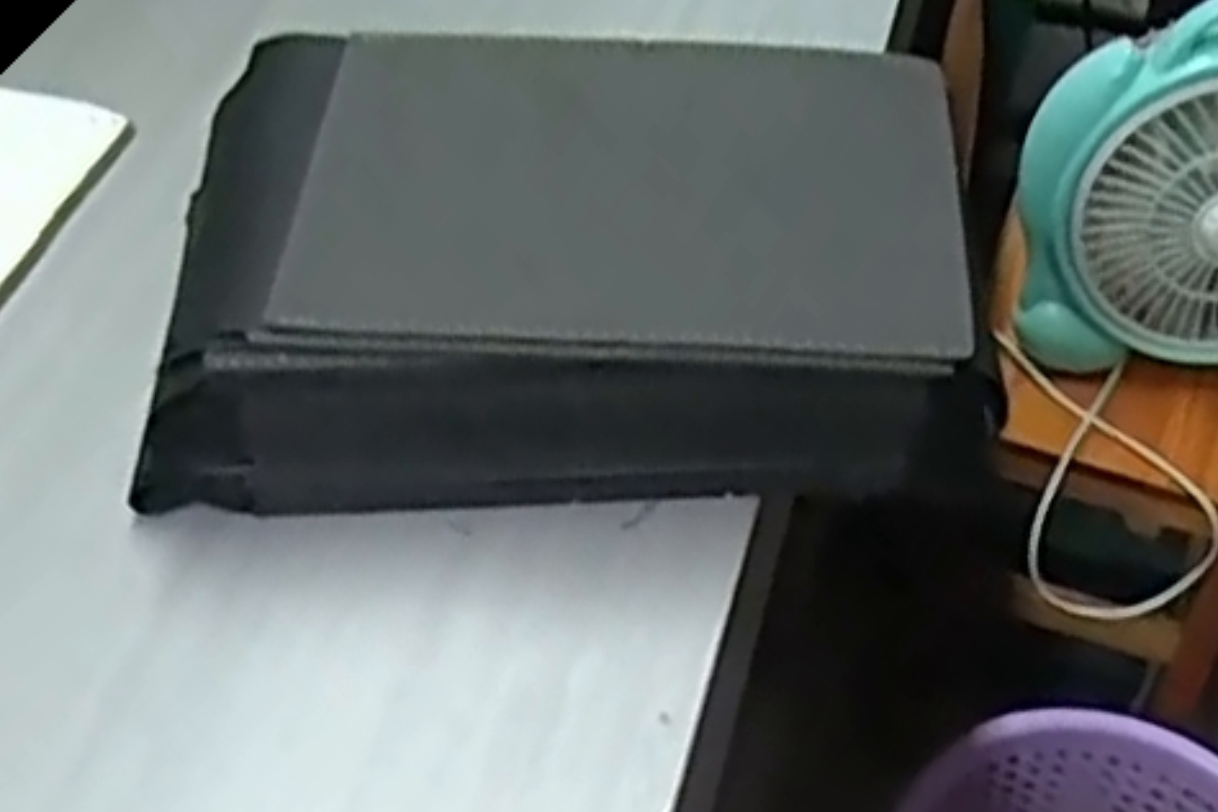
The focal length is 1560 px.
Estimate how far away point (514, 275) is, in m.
0.504
